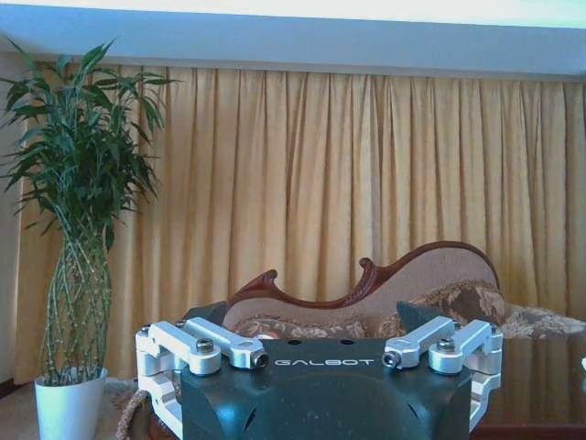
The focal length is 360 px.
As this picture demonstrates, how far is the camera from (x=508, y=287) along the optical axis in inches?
108.32

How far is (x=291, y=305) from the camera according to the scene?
81.56 inches

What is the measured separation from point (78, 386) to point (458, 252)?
218.8 cm

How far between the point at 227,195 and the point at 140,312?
1040 mm

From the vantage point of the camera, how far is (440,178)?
2773mm

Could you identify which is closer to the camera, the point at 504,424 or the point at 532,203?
the point at 504,424

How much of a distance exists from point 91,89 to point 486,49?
7.827 feet

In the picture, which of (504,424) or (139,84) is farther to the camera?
(139,84)

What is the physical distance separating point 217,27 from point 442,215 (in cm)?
202.6

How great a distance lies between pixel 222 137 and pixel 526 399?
2468 mm

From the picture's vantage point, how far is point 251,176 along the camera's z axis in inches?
105.82

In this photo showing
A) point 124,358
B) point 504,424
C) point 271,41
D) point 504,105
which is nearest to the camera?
point 504,424

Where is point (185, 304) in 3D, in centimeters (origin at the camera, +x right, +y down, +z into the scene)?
(-78.1, 57.2, 257.6)

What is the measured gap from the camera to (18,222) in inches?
99.93

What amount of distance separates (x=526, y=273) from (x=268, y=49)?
246.4cm

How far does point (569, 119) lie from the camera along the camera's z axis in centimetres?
282.9

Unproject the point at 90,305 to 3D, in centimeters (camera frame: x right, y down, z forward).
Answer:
(-108.3, 42.8, 189.8)

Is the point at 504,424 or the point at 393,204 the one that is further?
the point at 393,204

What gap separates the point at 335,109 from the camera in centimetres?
273.5

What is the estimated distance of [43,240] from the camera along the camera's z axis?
2554 mm

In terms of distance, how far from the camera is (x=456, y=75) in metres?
2.763

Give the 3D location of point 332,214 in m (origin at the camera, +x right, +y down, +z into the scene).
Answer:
(0.285, -0.080, 2.692)

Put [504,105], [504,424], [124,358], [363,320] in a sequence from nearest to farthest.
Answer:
[504,424] → [363,320] → [124,358] → [504,105]
